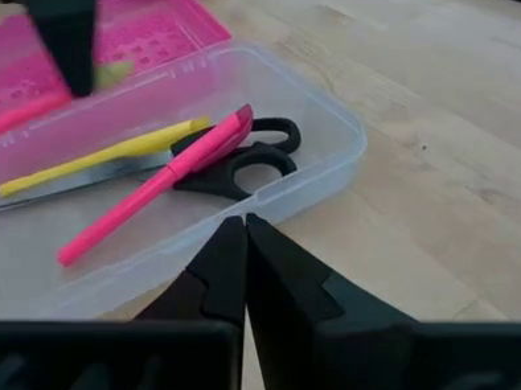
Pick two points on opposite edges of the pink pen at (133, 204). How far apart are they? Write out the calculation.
Physical size: about 13.2 cm
Edge pixels: (58, 261), (251, 116)
Size in pixels = sqrt((251 - 58)^2 + (261 - 116)^2) = 241 px
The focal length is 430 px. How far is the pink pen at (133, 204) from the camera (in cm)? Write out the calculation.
Depth = focal length * physical size / size in pixels = 430 * 13.2 / 241 = 23.6 cm
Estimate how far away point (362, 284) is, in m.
0.194
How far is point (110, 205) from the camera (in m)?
0.244
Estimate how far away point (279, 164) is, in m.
0.238
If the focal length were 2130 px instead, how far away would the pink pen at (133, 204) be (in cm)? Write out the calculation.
Depth = focal length * physical size / size in pixels = 2130 * 13.2 / 241 = 116.7 cm
